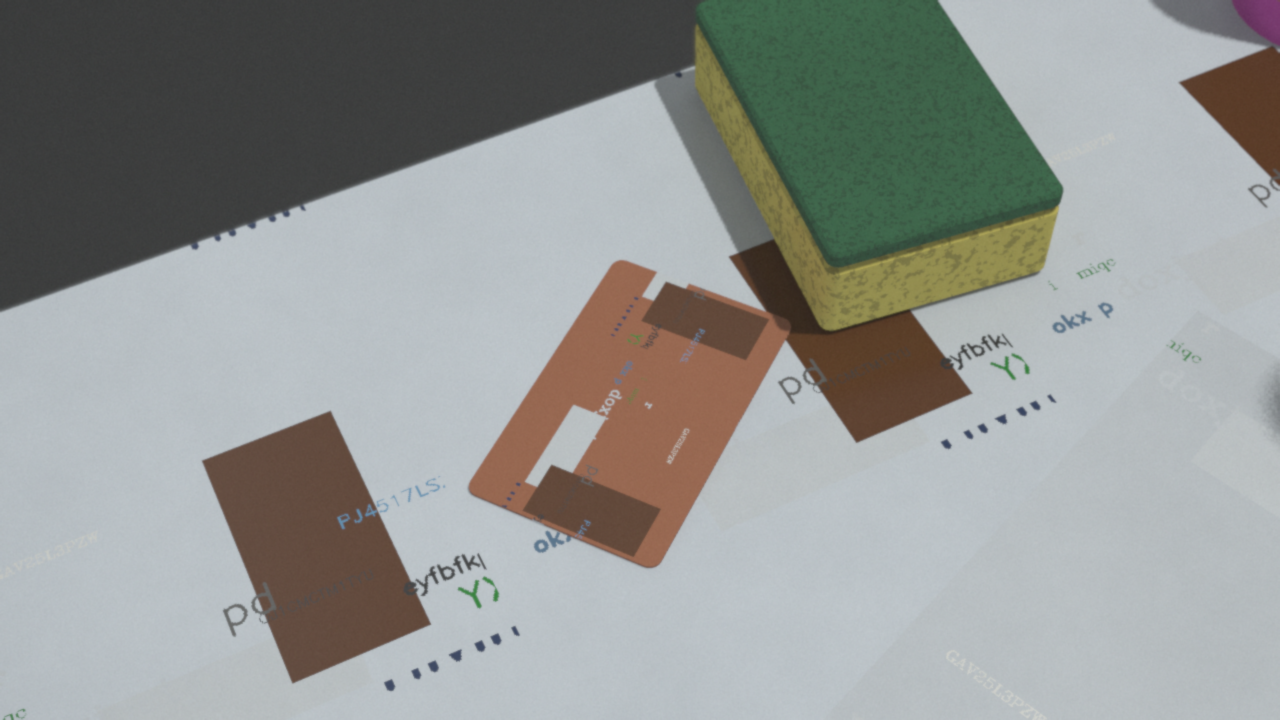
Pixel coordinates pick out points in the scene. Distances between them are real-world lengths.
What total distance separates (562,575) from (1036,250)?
0.516ft

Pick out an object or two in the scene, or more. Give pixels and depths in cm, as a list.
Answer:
- sponge (874,150): 47.2 cm

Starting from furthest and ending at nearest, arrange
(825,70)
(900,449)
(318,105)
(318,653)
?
1. (318,105)
2. (825,70)
3. (900,449)
4. (318,653)

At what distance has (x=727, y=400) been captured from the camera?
0.463 metres

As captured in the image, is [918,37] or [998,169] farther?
[918,37]

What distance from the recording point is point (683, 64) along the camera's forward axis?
146.3 cm

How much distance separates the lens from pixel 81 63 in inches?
58.10

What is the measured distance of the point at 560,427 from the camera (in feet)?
1.504

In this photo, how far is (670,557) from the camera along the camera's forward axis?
43.5 centimetres

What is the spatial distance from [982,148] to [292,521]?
0.205m

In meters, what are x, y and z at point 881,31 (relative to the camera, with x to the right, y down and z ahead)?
(0.068, -0.093, 0.500)

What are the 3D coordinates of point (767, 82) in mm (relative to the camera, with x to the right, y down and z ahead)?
(35, -77, 488)

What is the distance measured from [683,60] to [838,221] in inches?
40.60

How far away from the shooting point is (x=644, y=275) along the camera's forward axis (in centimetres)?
48.9

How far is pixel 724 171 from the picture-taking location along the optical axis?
51.3 cm

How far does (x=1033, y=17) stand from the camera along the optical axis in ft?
1.808

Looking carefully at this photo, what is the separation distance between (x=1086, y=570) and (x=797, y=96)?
0.150 metres

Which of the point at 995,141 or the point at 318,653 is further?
the point at 995,141
